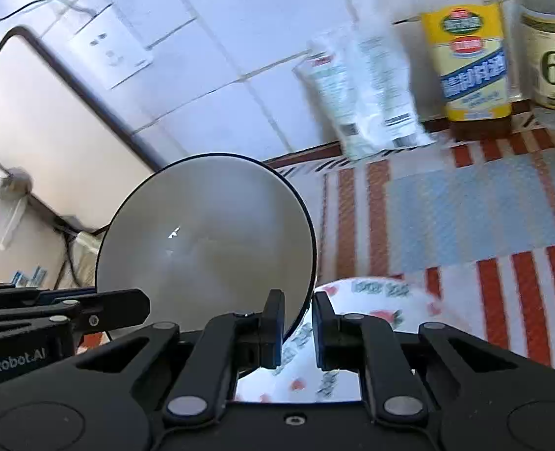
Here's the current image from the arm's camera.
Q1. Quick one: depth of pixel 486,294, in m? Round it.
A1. Depth: 0.26 m.

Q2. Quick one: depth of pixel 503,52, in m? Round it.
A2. Depth: 0.26 m.

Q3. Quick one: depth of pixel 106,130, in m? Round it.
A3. Depth: 0.47 m.

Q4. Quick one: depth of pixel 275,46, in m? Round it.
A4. Depth: 0.37 m.

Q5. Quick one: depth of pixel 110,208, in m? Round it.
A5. Depth: 0.60 m.

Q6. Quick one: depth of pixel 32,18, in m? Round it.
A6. Depth: 0.33 m.

